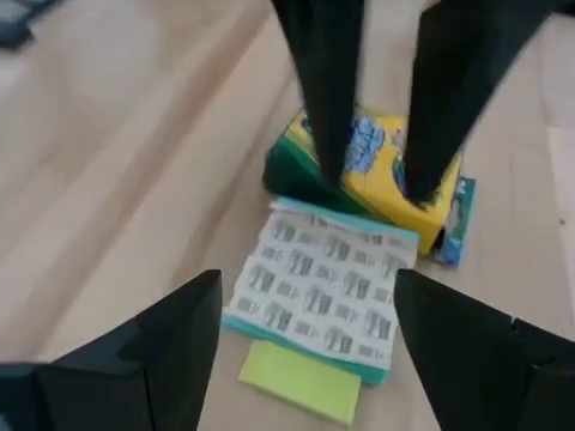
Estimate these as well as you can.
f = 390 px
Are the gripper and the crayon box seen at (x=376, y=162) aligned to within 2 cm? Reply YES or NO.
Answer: NO
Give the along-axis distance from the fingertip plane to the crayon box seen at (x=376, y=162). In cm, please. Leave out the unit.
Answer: 10.8
